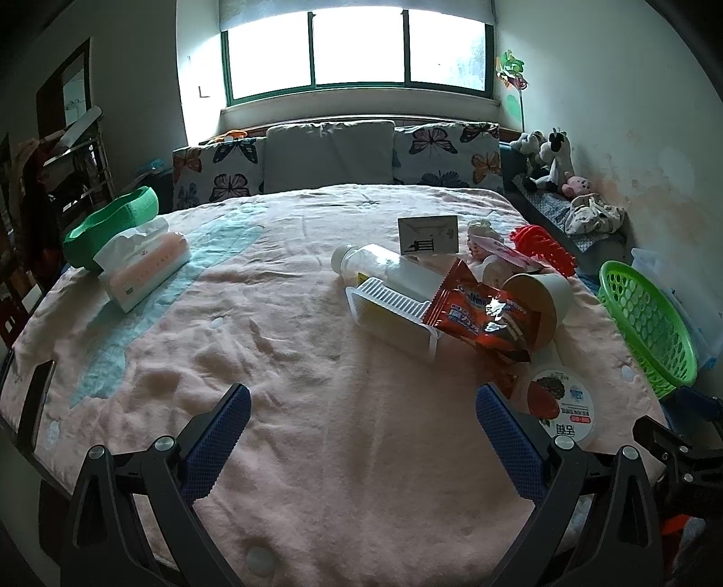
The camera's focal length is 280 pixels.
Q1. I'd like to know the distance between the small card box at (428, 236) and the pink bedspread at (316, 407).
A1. 20.2 cm

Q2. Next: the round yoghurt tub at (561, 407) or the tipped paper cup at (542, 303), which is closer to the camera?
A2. The round yoghurt tub

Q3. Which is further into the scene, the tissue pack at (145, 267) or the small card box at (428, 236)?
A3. The tissue pack

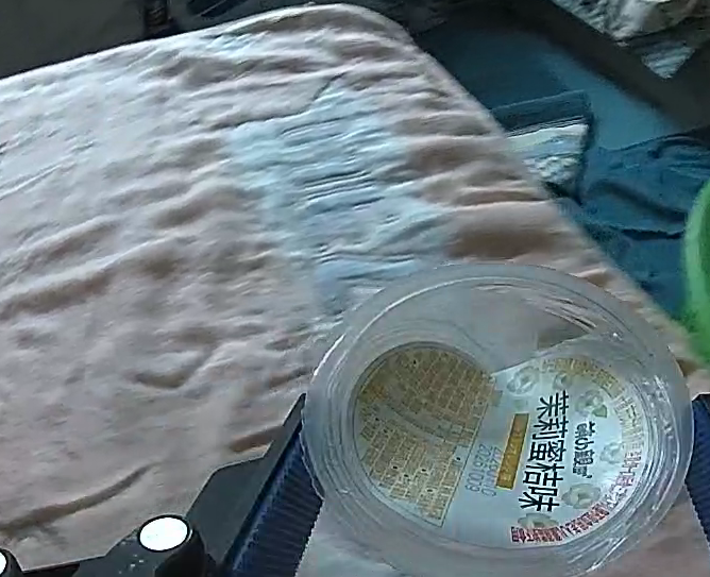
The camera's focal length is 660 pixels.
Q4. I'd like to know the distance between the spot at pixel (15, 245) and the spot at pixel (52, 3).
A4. 79.5 cm

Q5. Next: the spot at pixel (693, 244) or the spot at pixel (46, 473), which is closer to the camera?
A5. The spot at pixel (46, 473)

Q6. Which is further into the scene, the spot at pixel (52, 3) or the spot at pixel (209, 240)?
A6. The spot at pixel (52, 3)

